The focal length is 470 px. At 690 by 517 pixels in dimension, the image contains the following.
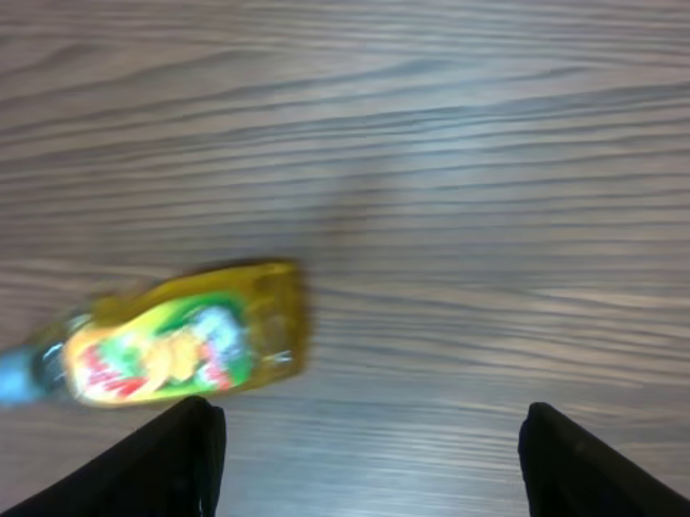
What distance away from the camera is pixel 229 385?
0.23 metres

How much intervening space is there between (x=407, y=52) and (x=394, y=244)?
0.10 m

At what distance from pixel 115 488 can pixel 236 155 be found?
0.699 ft

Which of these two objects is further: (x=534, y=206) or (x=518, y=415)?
(x=518, y=415)

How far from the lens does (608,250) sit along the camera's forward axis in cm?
24.8

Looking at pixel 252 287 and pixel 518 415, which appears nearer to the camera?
pixel 252 287

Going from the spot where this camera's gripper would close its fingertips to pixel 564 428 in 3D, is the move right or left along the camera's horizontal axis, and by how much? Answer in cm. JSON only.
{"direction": "right", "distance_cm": 3.4}

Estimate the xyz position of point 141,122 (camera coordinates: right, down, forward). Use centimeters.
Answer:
(-10.9, -7.3, 25.6)

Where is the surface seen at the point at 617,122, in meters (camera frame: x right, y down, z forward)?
(0.144, -0.072, 0.237)

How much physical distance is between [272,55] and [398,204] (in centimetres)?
10.2

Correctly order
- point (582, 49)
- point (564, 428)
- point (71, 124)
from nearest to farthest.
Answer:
point (564, 428)
point (582, 49)
point (71, 124)

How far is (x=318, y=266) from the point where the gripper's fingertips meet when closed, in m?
0.17

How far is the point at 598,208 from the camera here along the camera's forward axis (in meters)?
0.24

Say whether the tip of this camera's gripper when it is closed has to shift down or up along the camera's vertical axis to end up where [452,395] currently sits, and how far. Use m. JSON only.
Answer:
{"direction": "down", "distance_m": 0.046}

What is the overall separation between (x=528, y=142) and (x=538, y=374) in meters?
0.13

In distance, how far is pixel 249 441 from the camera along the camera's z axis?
0.929 ft

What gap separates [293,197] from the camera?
0.842 ft

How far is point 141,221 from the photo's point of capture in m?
0.27

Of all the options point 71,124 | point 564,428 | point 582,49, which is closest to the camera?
point 564,428

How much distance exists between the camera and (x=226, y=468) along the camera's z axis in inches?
11.31

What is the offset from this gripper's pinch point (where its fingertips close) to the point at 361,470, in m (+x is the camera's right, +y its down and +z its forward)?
(0.006, 0.094, 0.186)

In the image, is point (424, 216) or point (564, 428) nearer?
point (564, 428)

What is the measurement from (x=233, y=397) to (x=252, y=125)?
6.15 inches

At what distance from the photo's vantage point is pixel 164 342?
0.751 ft

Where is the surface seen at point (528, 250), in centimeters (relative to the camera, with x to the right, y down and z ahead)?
(10.1, -0.4, 25.2)

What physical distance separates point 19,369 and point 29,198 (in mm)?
94

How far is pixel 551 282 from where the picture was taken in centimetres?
25.4
